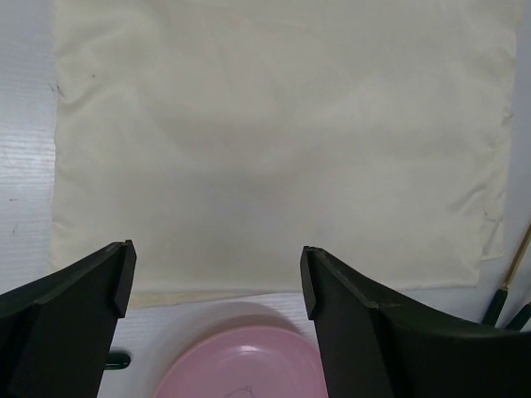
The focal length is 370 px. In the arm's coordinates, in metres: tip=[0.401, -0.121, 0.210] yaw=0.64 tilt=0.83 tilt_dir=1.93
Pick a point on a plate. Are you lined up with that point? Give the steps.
Plate: at (252, 378)
Going straight down, the gripper lands at: (163, 211)
Gap right in the picture ≈ 0.090 m
Gap up in the picture ≈ -0.177 m
Picture right, in the arm's axes = (cos(yaw), sin(yaw)) = (cos(0.64), sin(0.64)) = (0.802, 0.597)
Picture up, in the arm's axes = (-sin(yaw), cos(yaw)) = (-0.597, 0.802)
Move = gap right · picture right + gap up · picture up = 0.090 · (0.802, 0.597) + (-0.177) · (-0.597, 0.802) = (0.178, -0.088) m
New position = tip + move = (0.401, -0.121) + (0.178, -0.088) = (0.579, -0.209) m
Distance to move = √(0.178² + (-0.088)²) = 0.199 m
Lined up (within 0.02 m)? 0.199 ≥ 0.02, so no
